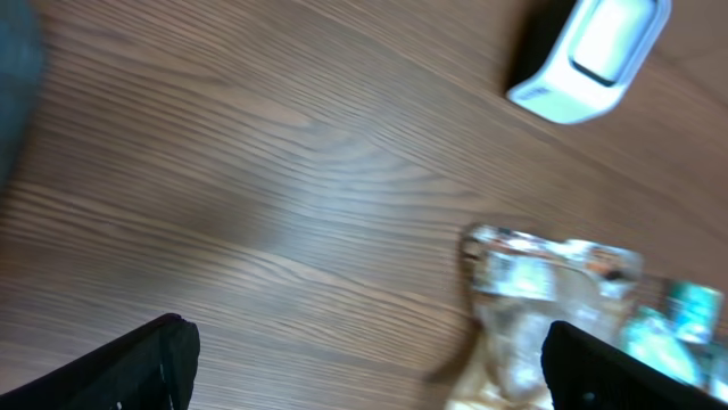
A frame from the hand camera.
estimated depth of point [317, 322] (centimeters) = 33.6
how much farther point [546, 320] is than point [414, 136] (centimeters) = 7.1
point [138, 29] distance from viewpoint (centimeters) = 27.5
